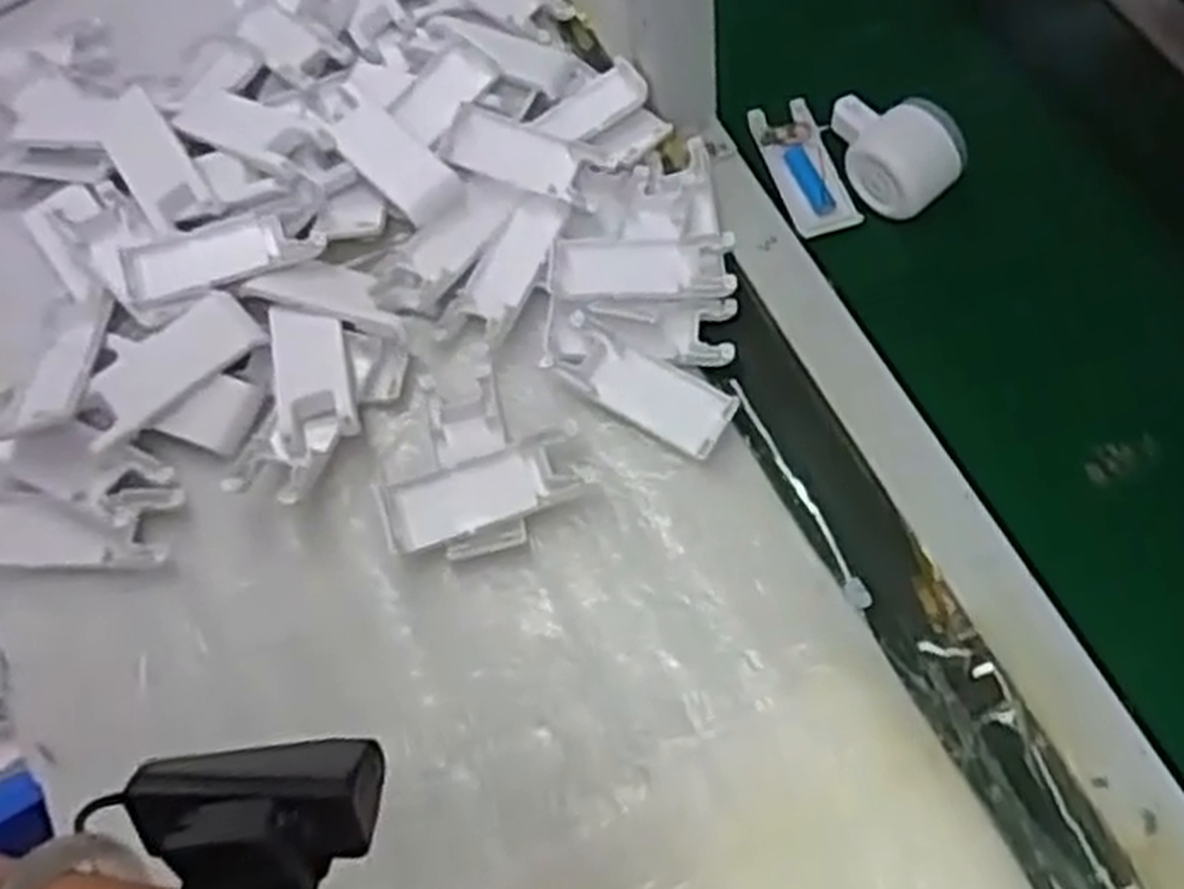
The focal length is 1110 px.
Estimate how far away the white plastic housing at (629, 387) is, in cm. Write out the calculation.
Edges: (546, 330), (723, 432)
Real span: about 11.0 cm
Span in the image = sqrt((723 - 546)^2 + (432 - 330)^2) = 204 px
Depth = focal length * real span / span in the image = 1110 * 11.0 / 204 = 59.9 cm
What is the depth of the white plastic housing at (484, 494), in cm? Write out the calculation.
Edges: (390, 540), (581, 476)
Real span: about 10.3 cm
Span in the image = sqrt((581 - 390)^2 + (540 - 476)^2) = 201 px
Depth = focal length * real span / span in the image = 1110 * 10.3 / 201 = 56.9 cm
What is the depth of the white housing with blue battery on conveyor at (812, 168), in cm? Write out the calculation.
Edges: (759, 108), (821, 237)
Real span: about 9.0 cm
Span in the image = sqrt((821 - 759)^2 + (237 - 108)^2) = 143 px
Depth = focal length * real span / span in the image = 1110 * 9.0 / 143 = 69.9 cm
